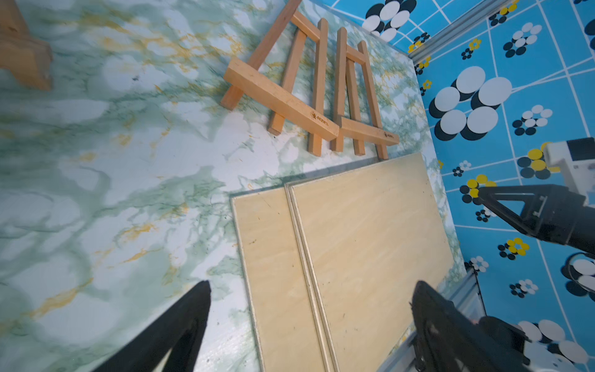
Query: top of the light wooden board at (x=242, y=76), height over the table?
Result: Its top is 50 mm up.
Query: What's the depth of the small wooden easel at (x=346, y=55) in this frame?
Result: 486 mm from the camera.
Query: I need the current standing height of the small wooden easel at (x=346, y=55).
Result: It stands 47 mm high.
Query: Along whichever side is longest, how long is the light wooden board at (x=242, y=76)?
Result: Probably 193 mm.
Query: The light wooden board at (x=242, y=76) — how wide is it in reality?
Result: roughly 34 mm
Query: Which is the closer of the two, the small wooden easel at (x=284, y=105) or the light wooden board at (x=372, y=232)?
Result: That would be the small wooden easel.
